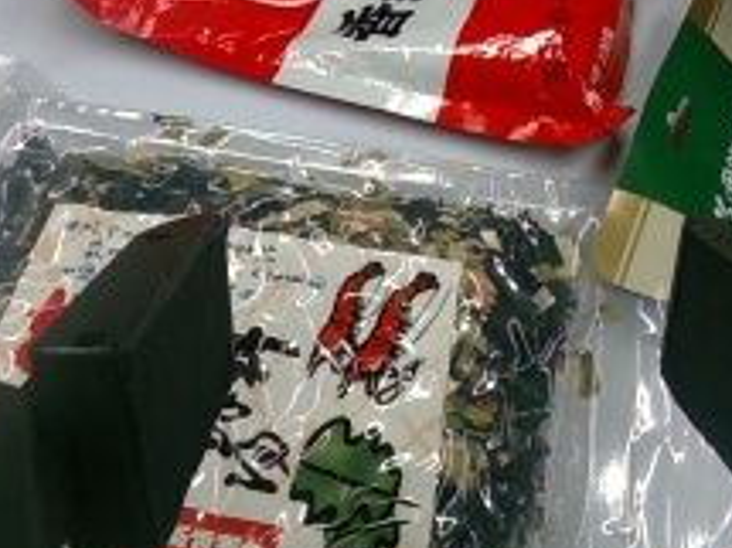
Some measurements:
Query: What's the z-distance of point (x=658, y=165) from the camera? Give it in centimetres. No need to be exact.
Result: About 22 cm
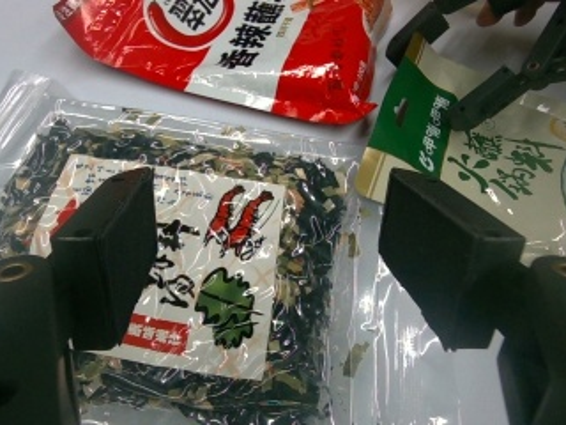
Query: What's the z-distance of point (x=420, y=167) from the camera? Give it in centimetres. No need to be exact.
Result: About 22 cm
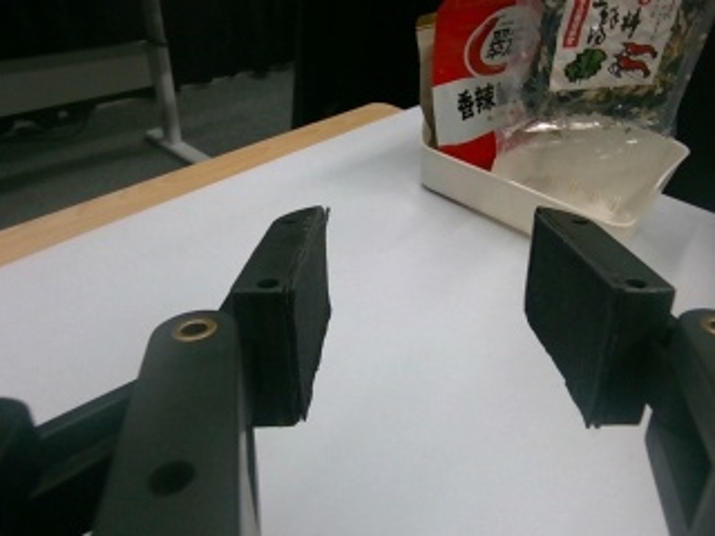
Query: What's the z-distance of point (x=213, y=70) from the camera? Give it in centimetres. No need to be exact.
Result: About 250 cm
